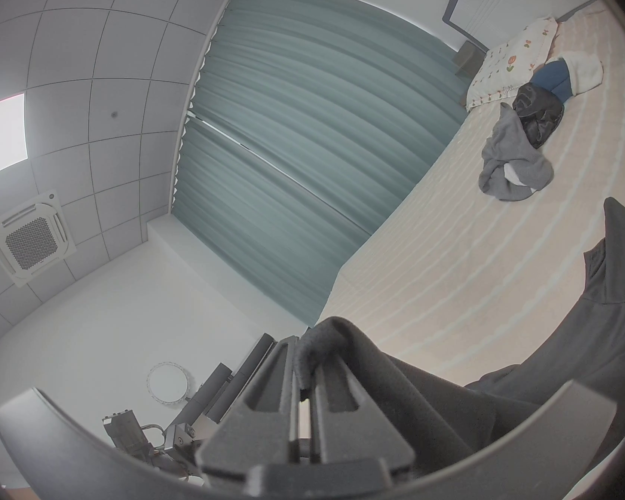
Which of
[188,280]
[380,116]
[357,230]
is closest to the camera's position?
[380,116]

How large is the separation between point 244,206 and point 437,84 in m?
2.179

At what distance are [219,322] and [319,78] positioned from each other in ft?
9.779

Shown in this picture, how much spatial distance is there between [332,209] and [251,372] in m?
1.967

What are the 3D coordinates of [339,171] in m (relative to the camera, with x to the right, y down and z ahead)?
(0.240, -0.675, 1.594)

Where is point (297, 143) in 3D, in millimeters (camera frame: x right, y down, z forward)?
(-121, -948, 1584)

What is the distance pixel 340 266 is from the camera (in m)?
2.056

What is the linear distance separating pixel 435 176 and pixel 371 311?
31.42 inches

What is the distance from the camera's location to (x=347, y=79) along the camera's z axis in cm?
119.5

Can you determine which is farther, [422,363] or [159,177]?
[159,177]

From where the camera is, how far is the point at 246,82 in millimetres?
1405

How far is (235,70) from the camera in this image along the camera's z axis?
136.2 centimetres

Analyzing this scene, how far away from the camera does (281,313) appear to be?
265.3cm

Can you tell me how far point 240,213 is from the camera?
85.87 inches

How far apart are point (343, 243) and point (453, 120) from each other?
1.437 metres

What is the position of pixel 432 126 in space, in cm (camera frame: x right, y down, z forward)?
(92.9, -91.3, 117.8)

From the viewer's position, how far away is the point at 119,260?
2052 mm

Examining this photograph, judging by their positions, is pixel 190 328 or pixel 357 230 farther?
pixel 190 328

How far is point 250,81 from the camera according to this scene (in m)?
1.395

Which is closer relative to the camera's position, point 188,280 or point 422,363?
point 422,363

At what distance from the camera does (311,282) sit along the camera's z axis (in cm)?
230.0

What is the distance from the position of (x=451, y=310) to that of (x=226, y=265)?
2.781 metres

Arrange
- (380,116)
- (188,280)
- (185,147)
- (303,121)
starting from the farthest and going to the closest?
1. (188,280)
2. (185,147)
3. (303,121)
4. (380,116)
